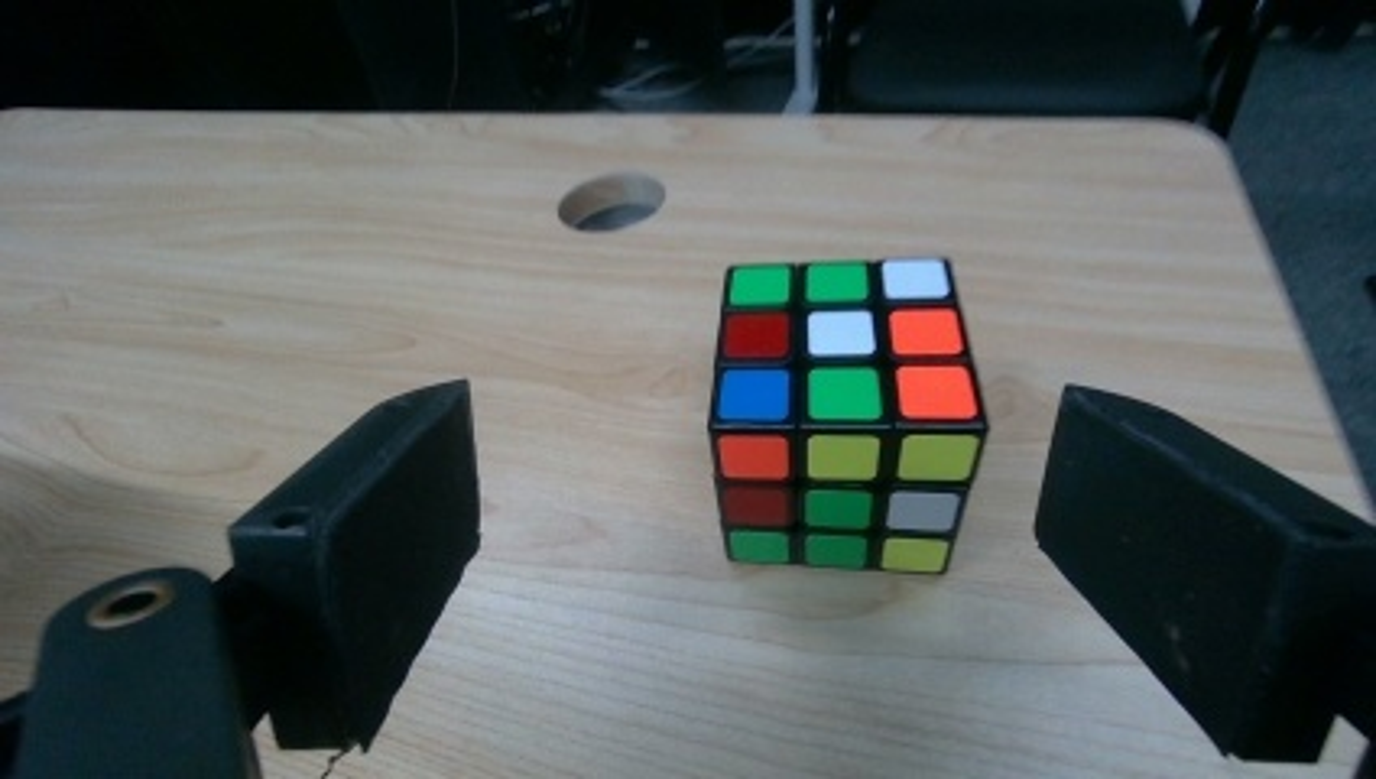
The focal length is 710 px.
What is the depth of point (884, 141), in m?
0.33
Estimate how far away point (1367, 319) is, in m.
1.01
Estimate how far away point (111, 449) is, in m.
0.25
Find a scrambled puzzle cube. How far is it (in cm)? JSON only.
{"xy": [848, 426], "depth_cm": 14.2}
